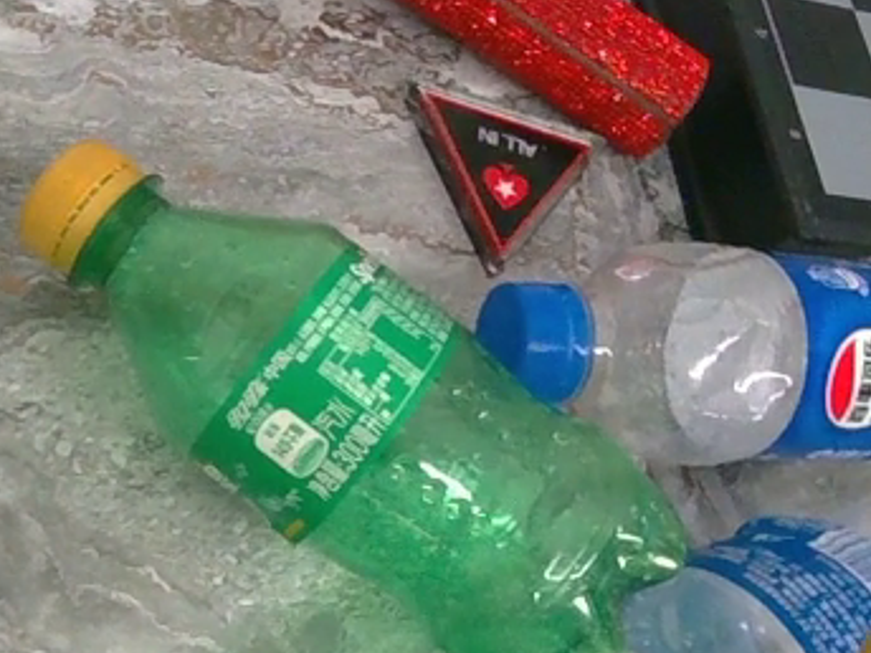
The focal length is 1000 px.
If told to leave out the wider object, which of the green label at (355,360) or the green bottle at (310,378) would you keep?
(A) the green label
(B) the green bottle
(A) the green label
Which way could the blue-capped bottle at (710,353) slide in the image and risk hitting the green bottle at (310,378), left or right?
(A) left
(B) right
(A) left
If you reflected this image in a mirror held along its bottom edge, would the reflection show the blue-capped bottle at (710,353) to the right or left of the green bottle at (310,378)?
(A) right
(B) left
(A) right
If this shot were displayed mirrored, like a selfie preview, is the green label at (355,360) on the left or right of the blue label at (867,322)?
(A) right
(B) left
(A) right
